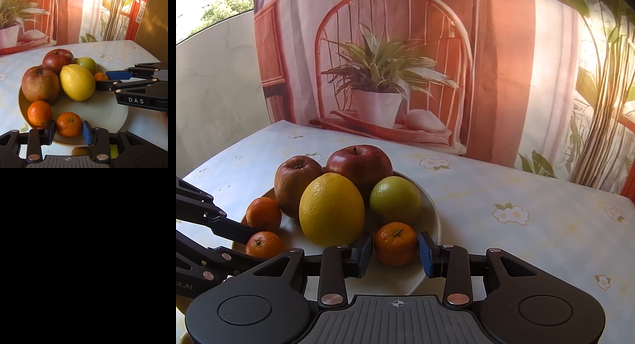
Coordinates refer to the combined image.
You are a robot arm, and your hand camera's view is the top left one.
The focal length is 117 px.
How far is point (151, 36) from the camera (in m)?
0.503
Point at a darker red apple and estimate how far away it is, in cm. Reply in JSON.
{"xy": [58, 62], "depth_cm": 19.7}
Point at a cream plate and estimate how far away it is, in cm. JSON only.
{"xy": [101, 113], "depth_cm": 19.5}
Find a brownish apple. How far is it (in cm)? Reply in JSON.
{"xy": [40, 84], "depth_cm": 16.3}
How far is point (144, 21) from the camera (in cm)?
46.1
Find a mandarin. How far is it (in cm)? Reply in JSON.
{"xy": [69, 125], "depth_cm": 14.2}
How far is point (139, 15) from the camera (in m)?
0.440
